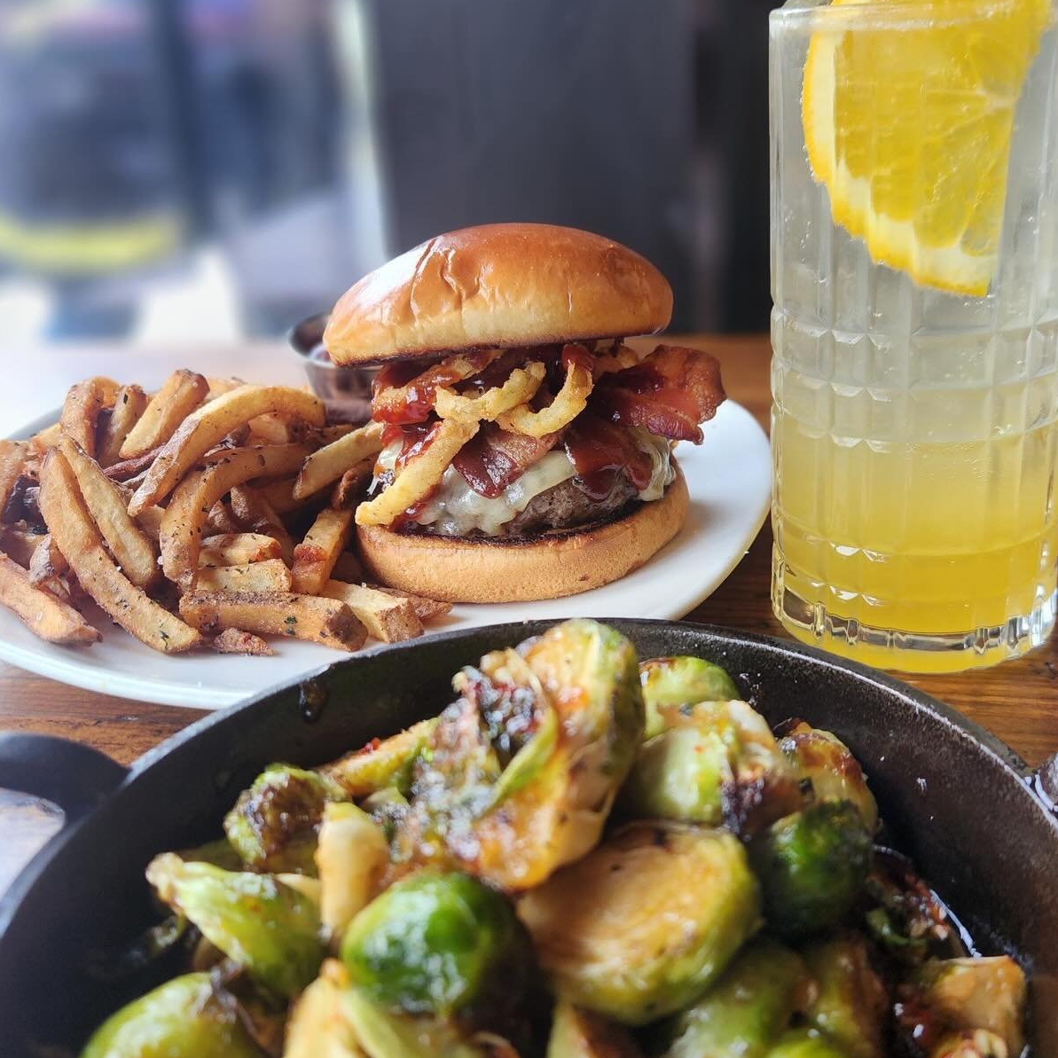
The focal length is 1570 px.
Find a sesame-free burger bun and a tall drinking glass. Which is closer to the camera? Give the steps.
Sesame-free burger bun: at (499, 294), depth: about 45.8 cm
Tall drinking glass: at (920, 352), depth: about 40.2 cm
Comparison: 40.2 < 45.8
Closer to the camera: tall drinking glass
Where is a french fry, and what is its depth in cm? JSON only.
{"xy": [100, 564], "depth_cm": 43.6}
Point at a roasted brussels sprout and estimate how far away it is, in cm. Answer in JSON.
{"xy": [533, 754], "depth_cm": 25.8}
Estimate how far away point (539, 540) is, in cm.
46.0
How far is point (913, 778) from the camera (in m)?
0.29
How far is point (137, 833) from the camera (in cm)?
27.8
